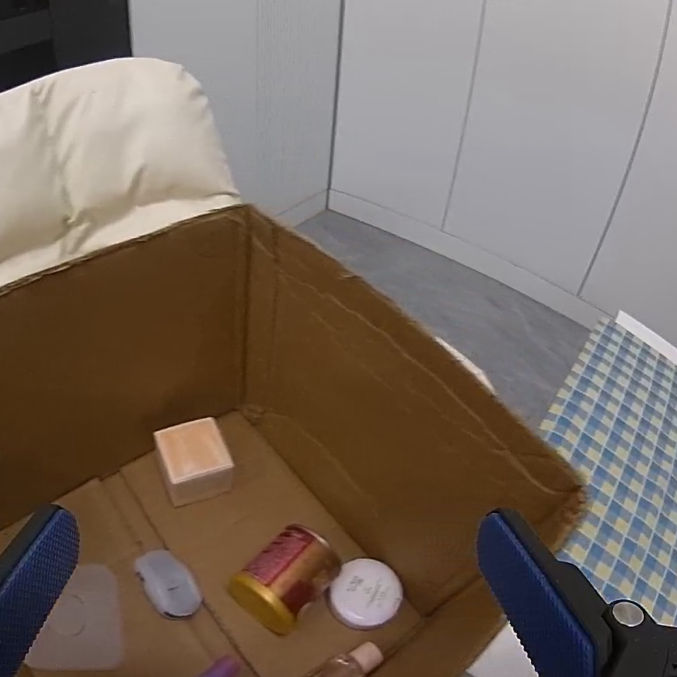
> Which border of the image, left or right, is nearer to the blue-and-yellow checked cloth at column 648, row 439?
right
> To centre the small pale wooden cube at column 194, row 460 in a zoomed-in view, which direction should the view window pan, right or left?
left
